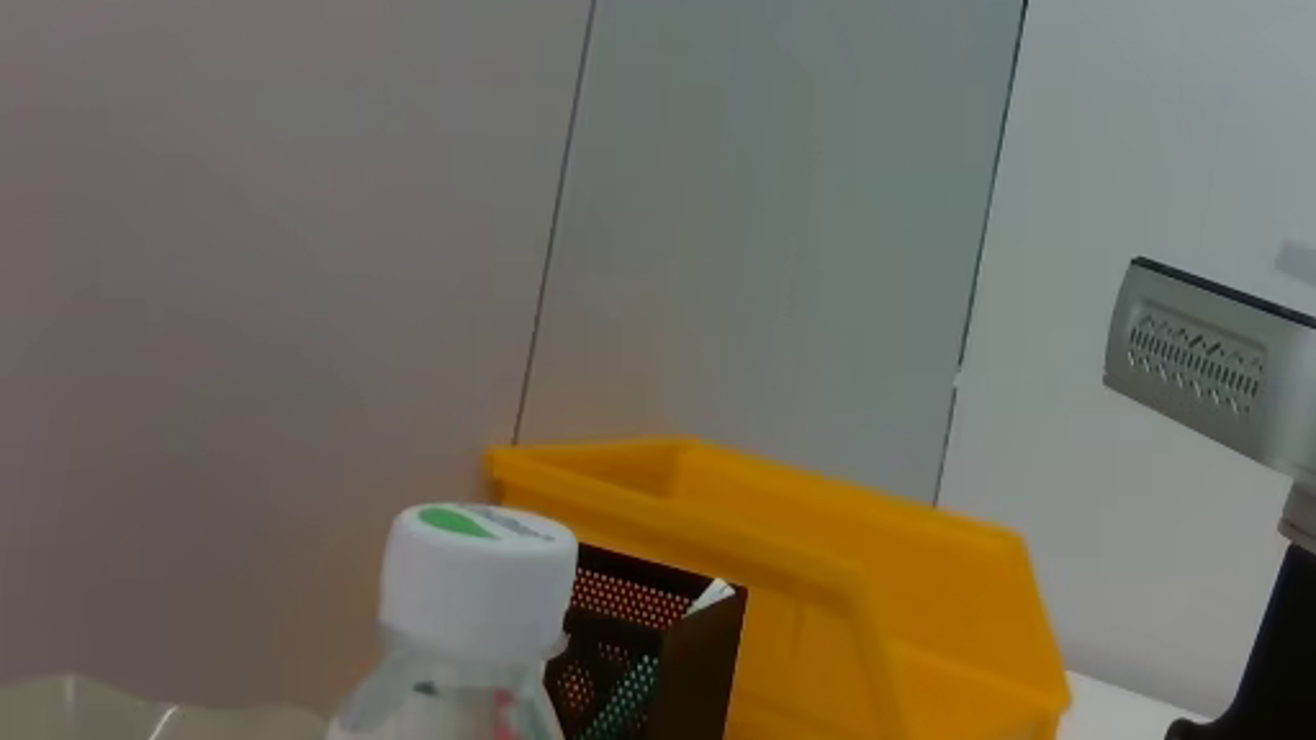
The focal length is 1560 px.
- Express, in the camera's frame, the shift needed to bring the bottle cap at pixel <476, 574> to the location of the pen holder at pixel <643, 677>: left/right, up/down, forward/back.
Options: right 0.3 cm, down 8.2 cm and forward 22.2 cm | right 0.3 cm, up 8.2 cm and forward 22.2 cm
- right 0.3 cm, down 8.2 cm and forward 22.2 cm
- Is the bottle cap at pixel <476, 574> less than 1 cm wide?
Options: Yes | No
- No
